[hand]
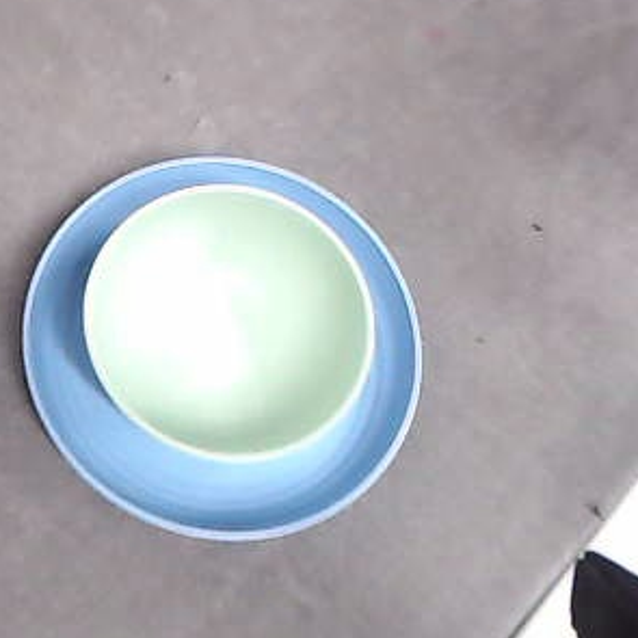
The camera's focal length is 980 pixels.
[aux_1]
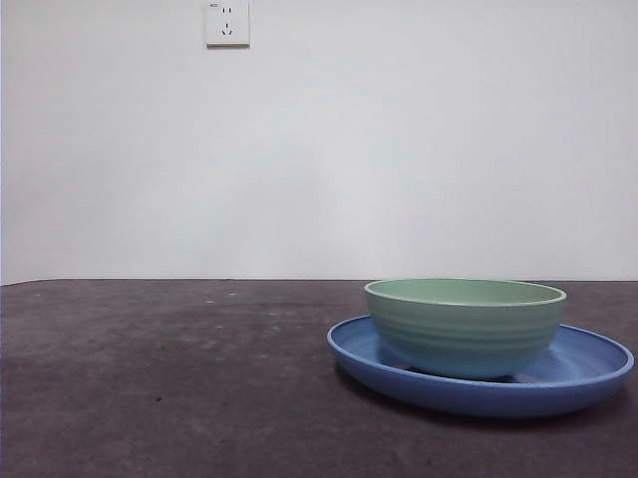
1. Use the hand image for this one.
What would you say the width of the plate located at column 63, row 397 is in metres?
Around 0.200 meters, I'd say.
